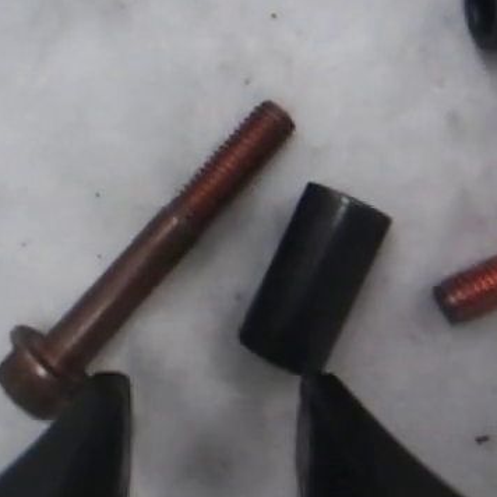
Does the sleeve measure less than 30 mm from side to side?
Yep
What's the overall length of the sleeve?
34 mm
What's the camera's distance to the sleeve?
126 mm
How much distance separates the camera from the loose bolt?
132 mm
